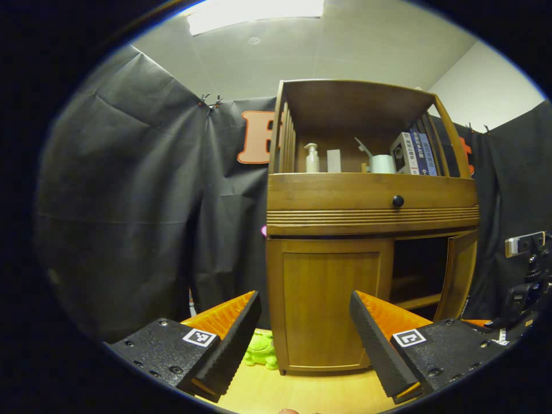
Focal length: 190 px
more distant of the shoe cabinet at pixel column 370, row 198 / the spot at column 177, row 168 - the spot at column 177, row 168
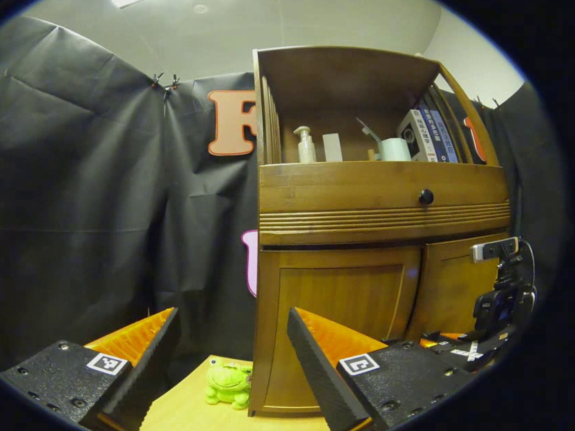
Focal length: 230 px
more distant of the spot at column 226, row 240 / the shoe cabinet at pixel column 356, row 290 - the spot at column 226, row 240
